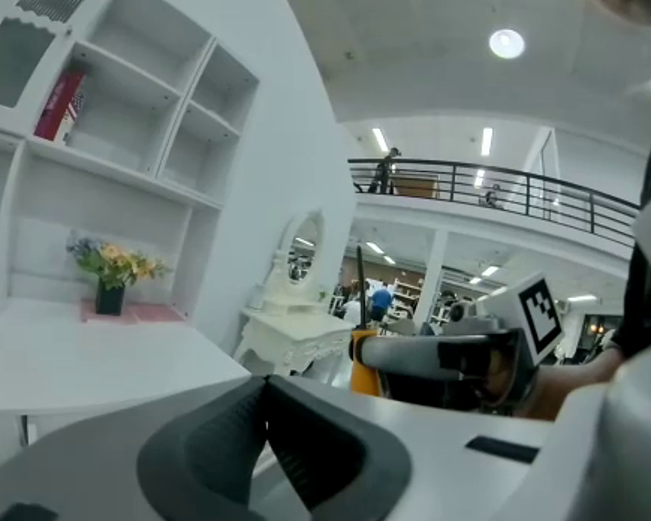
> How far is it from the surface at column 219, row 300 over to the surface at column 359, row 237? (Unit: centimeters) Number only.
544.5
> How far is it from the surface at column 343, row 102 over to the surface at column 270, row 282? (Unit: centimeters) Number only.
495.5
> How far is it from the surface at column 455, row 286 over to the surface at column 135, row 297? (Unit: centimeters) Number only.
488.2
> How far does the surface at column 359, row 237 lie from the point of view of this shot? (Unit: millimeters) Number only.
6330
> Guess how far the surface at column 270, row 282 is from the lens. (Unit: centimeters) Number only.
152.6
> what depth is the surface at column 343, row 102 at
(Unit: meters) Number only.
4.677
